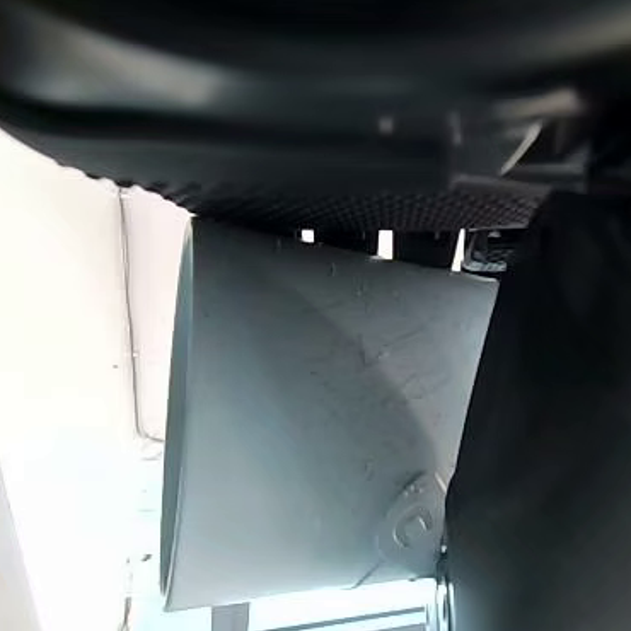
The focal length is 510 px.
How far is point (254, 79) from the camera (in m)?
0.045
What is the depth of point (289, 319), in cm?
8.4
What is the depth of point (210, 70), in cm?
4.5
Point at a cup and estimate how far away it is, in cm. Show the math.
Position in the image: (318, 430)
Endpoints: (271, 594), (343, 251)
Size in pixels = √((343 - 271)² + (594 - 251)²) = 350 px
Actual size ≈ 6.0 cm
Depth = focal length · actual size / size in pixels = 510 · 6.0 / 350 = 8.7 cm
